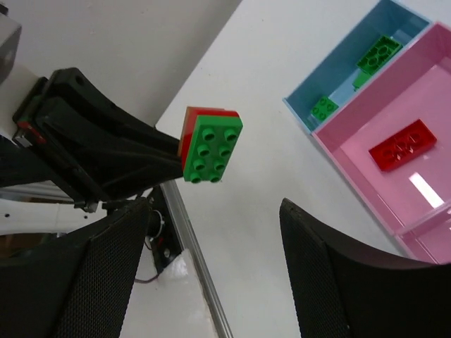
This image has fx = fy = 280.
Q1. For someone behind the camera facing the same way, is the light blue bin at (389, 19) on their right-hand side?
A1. yes

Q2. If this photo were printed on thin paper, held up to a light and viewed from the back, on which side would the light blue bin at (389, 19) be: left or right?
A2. left

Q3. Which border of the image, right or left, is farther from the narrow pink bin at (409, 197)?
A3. left

